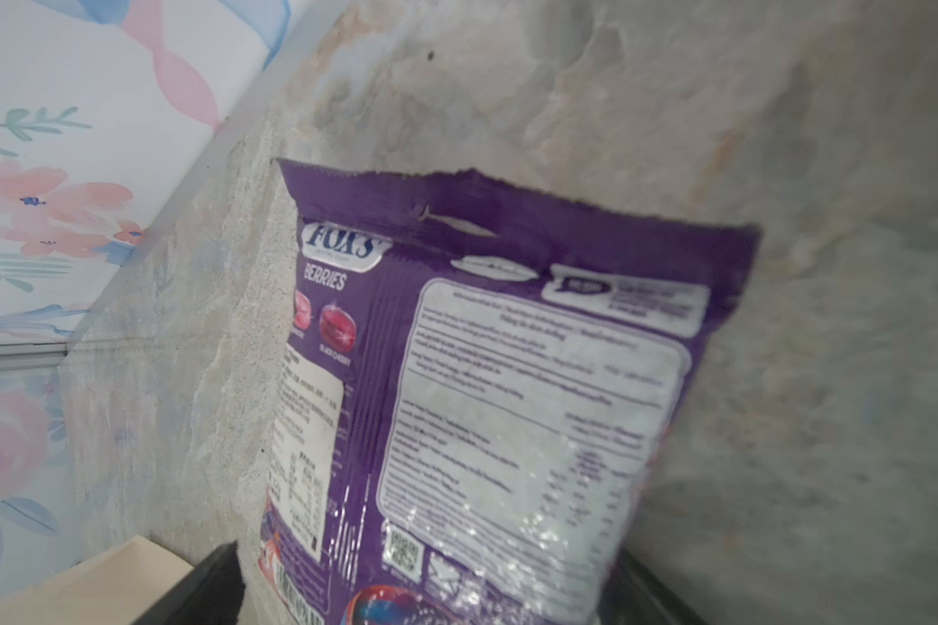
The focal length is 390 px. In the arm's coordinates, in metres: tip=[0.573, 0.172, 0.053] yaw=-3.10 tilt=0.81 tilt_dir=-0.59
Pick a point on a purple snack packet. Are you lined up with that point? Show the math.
Purple snack packet: at (493, 388)
Where the gripper would land, going straight down: (414, 568)
Offset right in the picture ≈ 0.021 m
Offset up in the picture ≈ 0.043 m
Picture right, in the arm's axes = (cos(yaw), sin(yaw)) = (cos(-3.10), sin(-3.10)) = (-0.999, -0.042)
Picture up, in the arm's axes = (-sin(yaw), cos(yaw)) = (0.042, -0.999)
Move = offset right · picture right + offset up · picture up = 0.021 · (-0.999, -0.042) + 0.043 · (0.042, -0.999) = (-0.019, -0.044) m
New position = tip + move = (0.573, 0.172) + (-0.019, -0.044) = (0.554, 0.128) m
Length of the move = √((-0.019)² + (-0.044)²) = 0.048 m
Lined up (within 0.02 m)? 0.048 ≥ 0.02, so no
